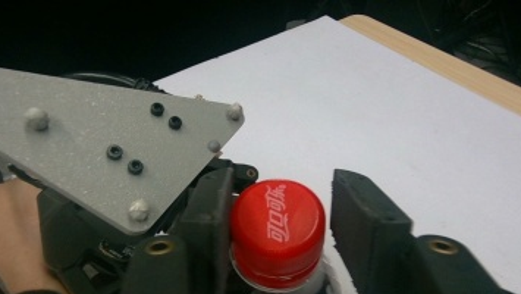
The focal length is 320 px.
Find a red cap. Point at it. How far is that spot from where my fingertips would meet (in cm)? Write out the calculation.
Where the fingertips would meet: at (280, 194), depth ≈ 11.2 cm
Red cap: at (278, 210), depth ≈ 10.1 cm
Forward = object depth - fingertip depth = 10.1 - 11.2 = -1.1 cm
Right of the fingertips ≈ -0.2 cm
Down from the fingertips ≈ 0.4 cm
Total distance = √(forward² + right² + down²) = √((-1.1)² + (-0.2)² + 0.4²) = 1.2 cm
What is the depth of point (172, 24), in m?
0.688
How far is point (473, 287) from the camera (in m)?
0.059
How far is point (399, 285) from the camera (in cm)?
7.9
